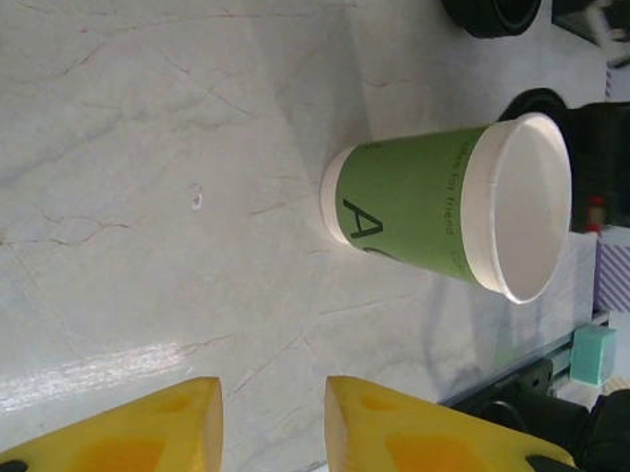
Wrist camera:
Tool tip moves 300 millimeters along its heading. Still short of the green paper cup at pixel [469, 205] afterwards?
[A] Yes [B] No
[B] No
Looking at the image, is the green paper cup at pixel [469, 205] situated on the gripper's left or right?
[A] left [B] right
[B] right
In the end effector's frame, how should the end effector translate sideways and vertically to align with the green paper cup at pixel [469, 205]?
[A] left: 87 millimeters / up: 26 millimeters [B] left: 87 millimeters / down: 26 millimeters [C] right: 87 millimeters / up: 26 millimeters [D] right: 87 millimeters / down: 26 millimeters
[D] right: 87 millimeters / down: 26 millimeters
